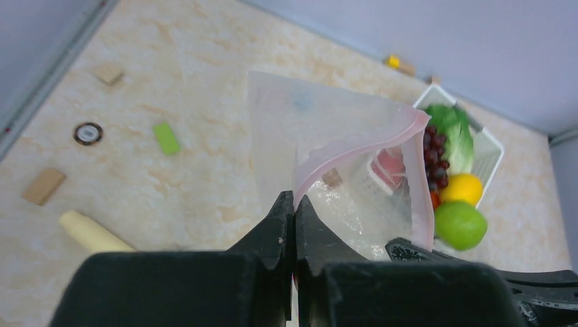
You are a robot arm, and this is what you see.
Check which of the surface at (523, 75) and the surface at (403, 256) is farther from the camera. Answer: The farther one is the surface at (523, 75).
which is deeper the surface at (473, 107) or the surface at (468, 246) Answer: the surface at (473, 107)
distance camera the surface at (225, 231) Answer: The depth is 46.8 cm.
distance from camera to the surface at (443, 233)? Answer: It's roughly 46.2 cm from the lens.
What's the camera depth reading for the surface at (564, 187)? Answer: 77.1 cm, roughly.
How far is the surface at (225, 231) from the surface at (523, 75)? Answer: My estimate is 76.5 cm.
